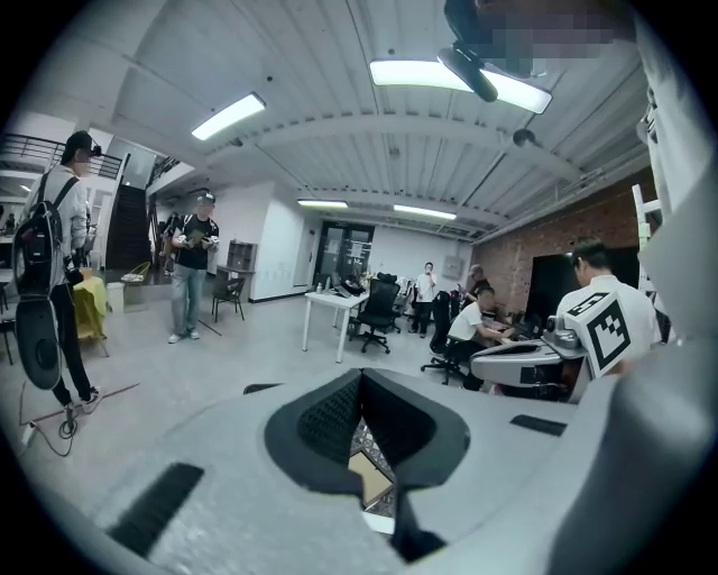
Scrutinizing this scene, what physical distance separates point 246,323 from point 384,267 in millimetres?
3742

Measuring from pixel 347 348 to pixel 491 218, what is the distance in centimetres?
383.5

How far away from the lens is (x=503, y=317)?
2.429 meters

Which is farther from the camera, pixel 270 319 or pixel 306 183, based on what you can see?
pixel 306 183

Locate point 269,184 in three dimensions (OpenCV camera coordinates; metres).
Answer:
(-2.041, -2.351, 3.262)

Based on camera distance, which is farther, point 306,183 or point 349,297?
point 306,183

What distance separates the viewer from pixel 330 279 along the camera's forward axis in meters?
2.398

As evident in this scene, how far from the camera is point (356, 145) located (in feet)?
6.527

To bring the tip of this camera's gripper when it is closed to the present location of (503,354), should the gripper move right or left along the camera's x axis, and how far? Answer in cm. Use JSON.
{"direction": "right", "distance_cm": 17.3}

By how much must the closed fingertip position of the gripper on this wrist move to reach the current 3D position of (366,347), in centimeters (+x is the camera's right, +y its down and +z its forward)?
(9.9, 87.3, 241.9)

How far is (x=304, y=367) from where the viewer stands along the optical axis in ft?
5.704

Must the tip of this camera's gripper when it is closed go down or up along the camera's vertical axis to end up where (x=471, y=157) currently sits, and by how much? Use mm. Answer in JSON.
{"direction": "up", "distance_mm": 1754}

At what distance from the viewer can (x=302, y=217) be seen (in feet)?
14.797

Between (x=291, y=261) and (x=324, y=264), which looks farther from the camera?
(x=324, y=264)

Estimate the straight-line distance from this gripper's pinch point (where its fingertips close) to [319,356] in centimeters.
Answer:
215.8

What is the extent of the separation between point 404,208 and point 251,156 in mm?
3076

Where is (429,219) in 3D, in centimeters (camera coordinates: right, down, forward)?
(176.9, -172.9, 395.6)

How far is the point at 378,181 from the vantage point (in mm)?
2929

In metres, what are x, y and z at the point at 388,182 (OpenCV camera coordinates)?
(0.556, -1.993, 2.889)

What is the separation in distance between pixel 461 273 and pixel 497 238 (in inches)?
61.68

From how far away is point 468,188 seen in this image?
2359 mm

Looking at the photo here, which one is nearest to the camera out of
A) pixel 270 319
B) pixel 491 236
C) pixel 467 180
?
pixel 467 180

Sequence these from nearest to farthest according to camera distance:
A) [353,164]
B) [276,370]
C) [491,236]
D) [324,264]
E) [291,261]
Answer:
[276,370] → [353,164] → [491,236] → [291,261] → [324,264]

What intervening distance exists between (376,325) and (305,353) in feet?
3.423

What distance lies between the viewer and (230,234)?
11.508 feet

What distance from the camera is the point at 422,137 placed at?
5.216ft

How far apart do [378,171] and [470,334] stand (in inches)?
112.71
